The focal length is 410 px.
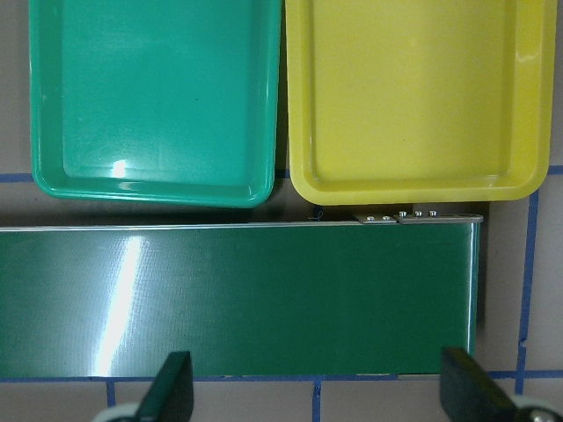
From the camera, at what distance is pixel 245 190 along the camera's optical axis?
439 millimetres

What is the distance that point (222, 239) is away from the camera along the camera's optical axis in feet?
1.267

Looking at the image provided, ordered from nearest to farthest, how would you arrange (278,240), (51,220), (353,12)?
(278,240)
(353,12)
(51,220)

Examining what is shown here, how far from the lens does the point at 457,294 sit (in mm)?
392

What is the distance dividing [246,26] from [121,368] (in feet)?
1.217

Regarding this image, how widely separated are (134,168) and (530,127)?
16.59 inches

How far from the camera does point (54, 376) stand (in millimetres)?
405

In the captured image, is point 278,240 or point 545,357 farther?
point 545,357

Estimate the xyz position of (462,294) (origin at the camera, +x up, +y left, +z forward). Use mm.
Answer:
(-84, -169, 392)

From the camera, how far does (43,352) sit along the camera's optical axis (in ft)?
1.323

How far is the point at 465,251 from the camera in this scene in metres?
0.387

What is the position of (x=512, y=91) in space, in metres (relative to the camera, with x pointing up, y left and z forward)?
(0.123, -0.238, 0.427)

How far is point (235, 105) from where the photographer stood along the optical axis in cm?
43.5

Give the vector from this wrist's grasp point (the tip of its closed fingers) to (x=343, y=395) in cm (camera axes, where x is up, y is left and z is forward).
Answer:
(-16.1, -5.6, 32.1)

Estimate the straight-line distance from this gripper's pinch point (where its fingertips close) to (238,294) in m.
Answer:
0.242

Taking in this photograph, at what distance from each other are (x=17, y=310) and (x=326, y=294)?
0.999ft

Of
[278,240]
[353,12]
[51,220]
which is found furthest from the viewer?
[51,220]

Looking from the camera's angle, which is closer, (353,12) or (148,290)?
(148,290)

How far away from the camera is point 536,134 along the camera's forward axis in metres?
0.415

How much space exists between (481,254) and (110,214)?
418mm

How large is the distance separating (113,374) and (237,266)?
0.168m

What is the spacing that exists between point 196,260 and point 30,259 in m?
0.161

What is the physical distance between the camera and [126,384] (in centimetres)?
48.2

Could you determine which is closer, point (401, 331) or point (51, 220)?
point (401, 331)

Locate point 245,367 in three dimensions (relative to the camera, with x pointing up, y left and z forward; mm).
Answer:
(-157, 40, 402)

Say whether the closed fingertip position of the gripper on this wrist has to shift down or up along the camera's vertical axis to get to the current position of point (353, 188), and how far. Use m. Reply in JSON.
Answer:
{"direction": "up", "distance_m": 0.081}

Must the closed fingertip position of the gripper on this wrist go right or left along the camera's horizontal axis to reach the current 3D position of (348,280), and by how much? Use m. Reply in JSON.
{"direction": "right", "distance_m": 0.049}
